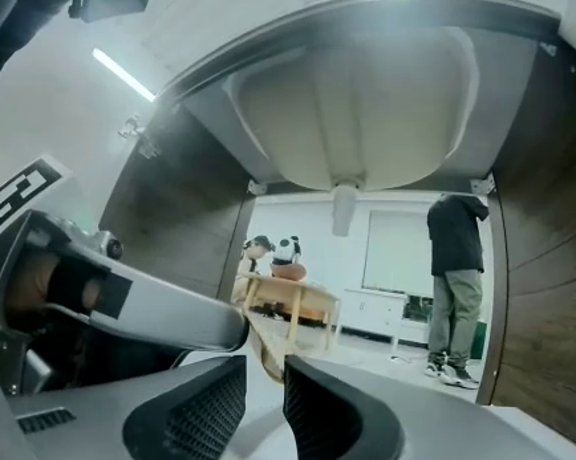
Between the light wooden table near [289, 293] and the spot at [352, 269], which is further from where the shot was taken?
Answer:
the spot at [352, 269]
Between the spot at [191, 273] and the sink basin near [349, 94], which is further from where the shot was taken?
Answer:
the spot at [191, 273]
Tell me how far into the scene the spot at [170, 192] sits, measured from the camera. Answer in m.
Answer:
0.432 meters
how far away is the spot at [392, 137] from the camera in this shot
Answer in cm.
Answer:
31.8 centimeters
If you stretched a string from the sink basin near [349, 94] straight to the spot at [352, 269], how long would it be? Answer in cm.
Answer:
391.5 centimeters
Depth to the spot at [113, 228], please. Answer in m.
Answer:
0.309 meters
